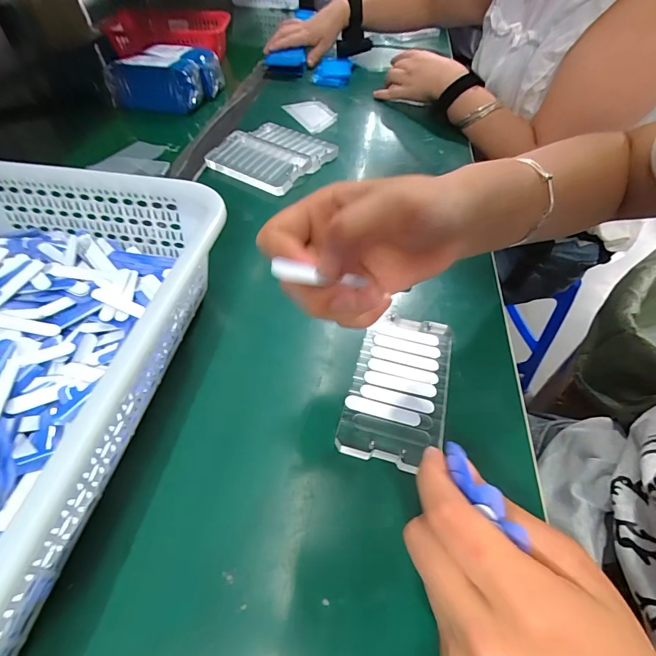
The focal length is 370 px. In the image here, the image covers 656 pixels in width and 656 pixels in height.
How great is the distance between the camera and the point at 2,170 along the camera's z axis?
30.4 centimetres

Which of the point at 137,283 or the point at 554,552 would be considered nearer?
the point at 554,552

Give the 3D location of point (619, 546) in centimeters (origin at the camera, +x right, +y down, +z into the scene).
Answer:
(18.9, 14.2, 23.9)

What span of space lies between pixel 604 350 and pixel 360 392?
0.430 m

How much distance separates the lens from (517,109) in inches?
20.54

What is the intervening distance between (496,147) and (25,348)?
1.989 feet

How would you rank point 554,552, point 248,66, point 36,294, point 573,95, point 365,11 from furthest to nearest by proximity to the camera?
point 248,66 → point 365,11 → point 573,95 → point 36,294 → point 554,552

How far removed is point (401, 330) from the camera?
0.984 feet

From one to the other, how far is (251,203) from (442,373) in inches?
11.57

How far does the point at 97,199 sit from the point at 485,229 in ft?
0.993

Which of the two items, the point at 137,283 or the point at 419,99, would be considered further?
the point at 419,99

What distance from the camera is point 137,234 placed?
1.054ft

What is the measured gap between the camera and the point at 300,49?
675 millimetres

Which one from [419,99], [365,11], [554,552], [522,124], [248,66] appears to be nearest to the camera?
[554,552]

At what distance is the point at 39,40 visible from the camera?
1.093 m

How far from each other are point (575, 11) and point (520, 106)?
0.351 ft

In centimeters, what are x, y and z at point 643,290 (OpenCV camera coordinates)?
(45.2, -5.4, 52.8)

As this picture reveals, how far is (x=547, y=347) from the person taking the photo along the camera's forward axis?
954mm

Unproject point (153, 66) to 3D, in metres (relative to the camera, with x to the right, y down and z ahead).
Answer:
(-0.256, -0.383, 0.541)

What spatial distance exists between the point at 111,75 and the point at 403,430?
0.656 metres

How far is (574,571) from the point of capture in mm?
144

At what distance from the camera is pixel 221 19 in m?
0.718
